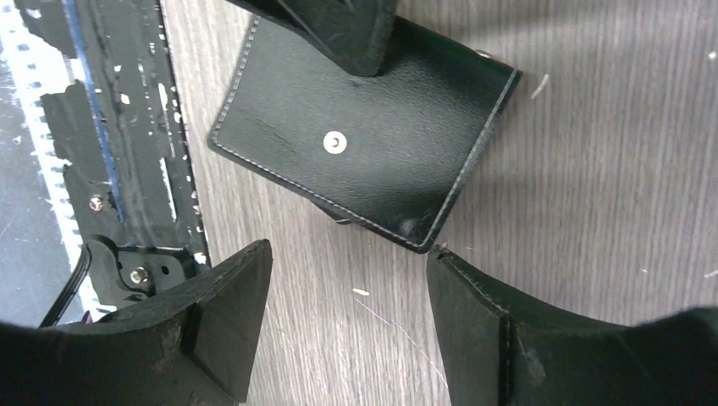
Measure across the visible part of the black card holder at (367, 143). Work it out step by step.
Physical size ≈ 10.0 cm
Edge pixels: (239, 60), (474, 167)
Apparent size = sqrt((474 - 239)^2 + (167 - 60)^2) = 258 px
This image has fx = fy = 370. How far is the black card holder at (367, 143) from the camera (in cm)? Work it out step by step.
Depth = focal length * physical size / apparent size = 370 * 10.0 / 258 = 14.3 cm
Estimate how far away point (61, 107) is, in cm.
22.4
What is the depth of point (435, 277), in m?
0.135
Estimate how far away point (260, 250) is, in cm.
13.6
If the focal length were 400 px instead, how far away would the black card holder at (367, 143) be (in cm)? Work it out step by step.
Depth = focal length * physical size / apparent size = 400 * 10.0 / 258 = 15.5 cm
